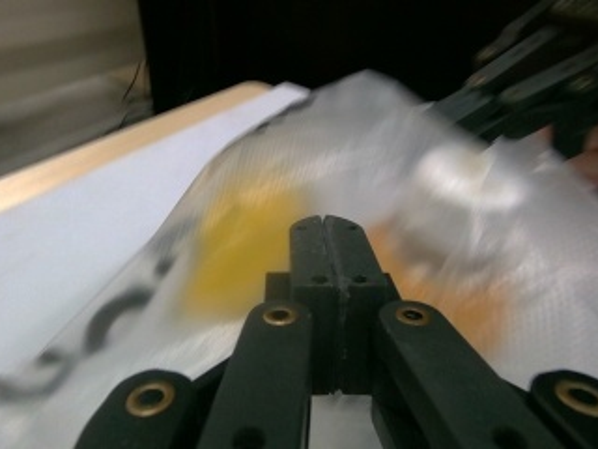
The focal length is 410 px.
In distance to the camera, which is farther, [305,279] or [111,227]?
[111,227]

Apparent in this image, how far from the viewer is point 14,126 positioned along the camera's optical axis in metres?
1.490

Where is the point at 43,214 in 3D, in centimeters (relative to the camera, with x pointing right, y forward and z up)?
(-20.3, 31.4, 0.8)

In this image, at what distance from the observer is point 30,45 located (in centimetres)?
130.5

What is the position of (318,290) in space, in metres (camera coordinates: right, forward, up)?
(0.004, 0.079, -0.013)

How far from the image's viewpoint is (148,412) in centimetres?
5.3

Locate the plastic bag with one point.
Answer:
(374,169)

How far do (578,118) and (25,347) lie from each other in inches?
11.93

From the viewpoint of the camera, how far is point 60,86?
4.742ft

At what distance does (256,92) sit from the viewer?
57.1cm

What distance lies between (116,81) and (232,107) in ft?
5.087

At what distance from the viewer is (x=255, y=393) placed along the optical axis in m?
0.054

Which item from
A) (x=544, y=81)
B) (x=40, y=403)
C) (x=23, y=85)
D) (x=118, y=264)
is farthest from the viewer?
(x=23, y=85)

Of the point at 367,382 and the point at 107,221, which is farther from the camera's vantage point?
the point at 107,221

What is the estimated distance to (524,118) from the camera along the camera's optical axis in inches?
6.49

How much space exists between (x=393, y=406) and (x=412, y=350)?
1.2 cm

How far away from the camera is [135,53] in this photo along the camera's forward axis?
1.662 metres

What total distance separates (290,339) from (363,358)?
0.021 m
